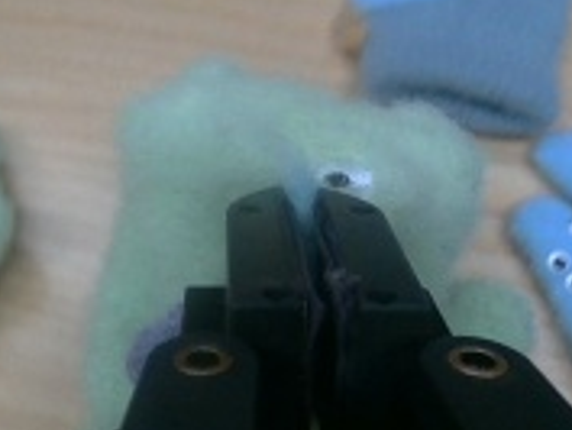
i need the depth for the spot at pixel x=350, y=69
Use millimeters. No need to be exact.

232 millimetres

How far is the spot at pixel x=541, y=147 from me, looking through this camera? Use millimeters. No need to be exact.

211 millimetres

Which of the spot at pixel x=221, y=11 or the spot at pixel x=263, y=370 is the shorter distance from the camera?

The spot at pixel x=263, y=370

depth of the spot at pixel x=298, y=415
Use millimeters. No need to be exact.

76 millimetres

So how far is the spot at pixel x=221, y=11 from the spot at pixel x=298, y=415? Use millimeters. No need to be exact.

194 millimetres

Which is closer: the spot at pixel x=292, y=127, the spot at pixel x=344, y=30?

The spot at pixel x=292, y=127

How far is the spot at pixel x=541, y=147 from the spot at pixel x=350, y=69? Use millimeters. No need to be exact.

64 millimetres

